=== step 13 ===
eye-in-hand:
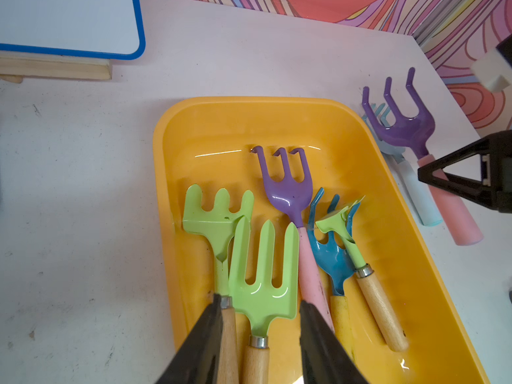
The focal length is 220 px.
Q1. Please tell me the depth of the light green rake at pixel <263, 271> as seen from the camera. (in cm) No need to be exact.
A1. 23 centimeters

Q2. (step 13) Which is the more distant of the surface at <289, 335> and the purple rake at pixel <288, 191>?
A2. The purple rake at pixel <288, 191>

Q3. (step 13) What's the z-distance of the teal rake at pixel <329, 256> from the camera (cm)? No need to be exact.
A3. 27 centimeters

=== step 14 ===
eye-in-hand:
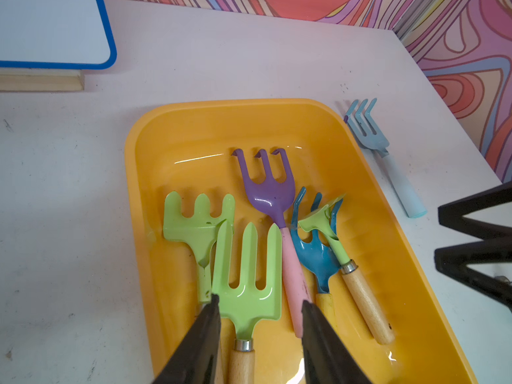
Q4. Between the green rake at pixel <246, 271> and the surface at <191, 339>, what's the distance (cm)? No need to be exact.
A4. 17 centimeters

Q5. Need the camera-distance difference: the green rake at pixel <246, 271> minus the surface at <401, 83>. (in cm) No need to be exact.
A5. -28 centimeters

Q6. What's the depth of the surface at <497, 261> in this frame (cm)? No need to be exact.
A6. 13 centimeters

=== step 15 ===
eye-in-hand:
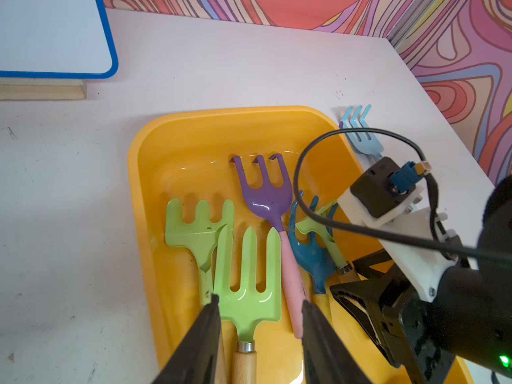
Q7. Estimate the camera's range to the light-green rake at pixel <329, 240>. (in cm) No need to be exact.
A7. 29 centimeters

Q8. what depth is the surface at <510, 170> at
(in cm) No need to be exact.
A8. 50 centimeters

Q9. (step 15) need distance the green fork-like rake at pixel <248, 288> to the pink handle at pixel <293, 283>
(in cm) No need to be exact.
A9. 5 centimeters

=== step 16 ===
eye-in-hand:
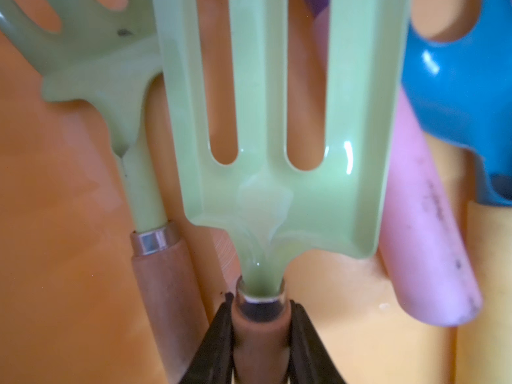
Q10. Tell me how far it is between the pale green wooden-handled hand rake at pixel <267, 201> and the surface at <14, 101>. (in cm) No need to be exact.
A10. 10 centimeters

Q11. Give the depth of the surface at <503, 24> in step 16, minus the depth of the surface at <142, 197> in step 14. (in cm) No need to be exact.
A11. -12 centimeters

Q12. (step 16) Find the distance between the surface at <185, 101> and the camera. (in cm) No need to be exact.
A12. 7 centimeters

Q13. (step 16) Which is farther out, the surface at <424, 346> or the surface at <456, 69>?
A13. The surface at <424, 346>

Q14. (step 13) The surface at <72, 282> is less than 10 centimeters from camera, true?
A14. No

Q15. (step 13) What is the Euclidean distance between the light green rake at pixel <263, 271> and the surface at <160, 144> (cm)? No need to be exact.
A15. 15 centimeters

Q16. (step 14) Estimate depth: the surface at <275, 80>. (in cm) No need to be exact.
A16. 38 centimeters

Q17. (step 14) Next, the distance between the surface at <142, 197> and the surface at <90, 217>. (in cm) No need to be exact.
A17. 8 centimeters

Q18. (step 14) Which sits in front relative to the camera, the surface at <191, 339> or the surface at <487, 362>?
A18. The surface at <191, 339>

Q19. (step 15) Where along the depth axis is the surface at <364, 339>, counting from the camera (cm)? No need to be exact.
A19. 26 centimeters

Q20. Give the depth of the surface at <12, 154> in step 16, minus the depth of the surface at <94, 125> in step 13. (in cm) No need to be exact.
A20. -16 centimeters

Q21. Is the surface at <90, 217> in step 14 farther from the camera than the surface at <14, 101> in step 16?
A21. Yes

